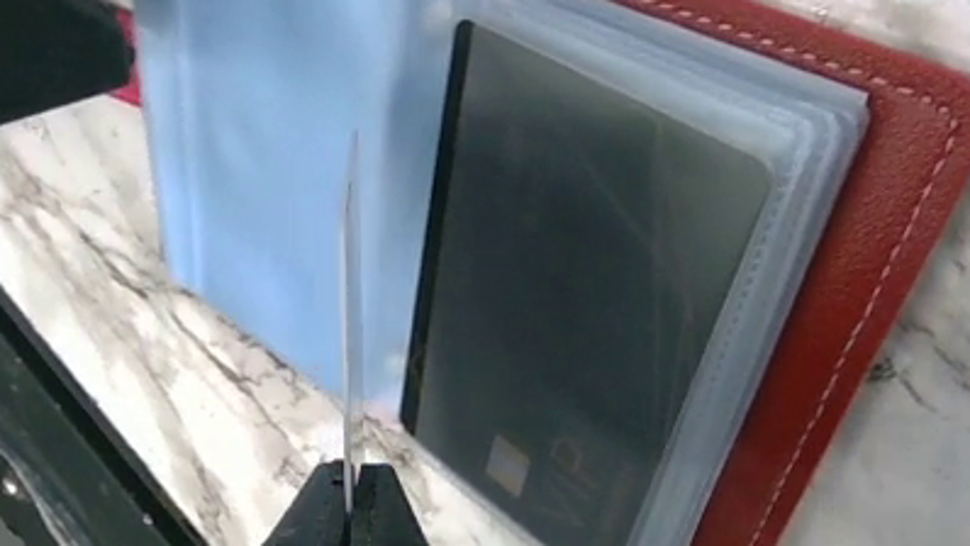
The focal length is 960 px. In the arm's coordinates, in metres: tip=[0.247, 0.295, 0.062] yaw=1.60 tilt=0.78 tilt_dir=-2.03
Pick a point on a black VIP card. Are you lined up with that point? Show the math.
Black VIP card: pixel (591, 230)
Where the gripper would land if lowered vertically: (487, 395)
Error right in the image ≈ 0.019 m
Error up in the image ≈ 0.037 m
Image right, in the arm's axes = (cos(yaw), sin(yaw)) = (cos(1.60), sin(1.60)) = (-0.029, 1.000)
Image up, in the arm's axes = (-sin(yaw), cos(yaw)) = (-1.000, -0.029)
Move = error right · image right + error up · image up = 0.019 · (-0.029, 1.000) + 0.037 · (-1.000, -0.029) = (-0.038, 0.018) m
New position = tip + move = (0.247, 0.295) + (-0.038, 0.018) = (0.209, 0.313) m
Length of the move = √((-0.038)² + 0.018²) = 0.042 m
Lined up (within 0.02 m)? 0.042 ≥ 0.02, so no
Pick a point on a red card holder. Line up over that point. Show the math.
Red card holder: pixel (932, 113)
Where the gripper would land if lowered vertically: (487, 395)
Error right in the image ≈ 0.058 m
Error up in the image ≈ 0.059 m
Image right, in the arm's axes = (cos(yaw), sin(yaw)) = (cos(1.60), sin(1.60)) = (-0.029, 1.000)
Image up, in the arm's axes = (-sin(yaw), cos(yaw)) = (-1.000, -0.029)
Move = error right · image right + error up · image up = 0.058 · (-0.029, 1.000) + 0.059 · (-1.000, -0.029) = (-0.061, 0.056) m
New position = tip + move = (0.247, 0.295) + (-0.061, 0.056) = (0.186, 0.351) m
Length of the move = √((-0.061)² + 0.056²) = 0.083 m
Already lined up (within 0.02 m)? 0.083 ≥ 0.02, so no
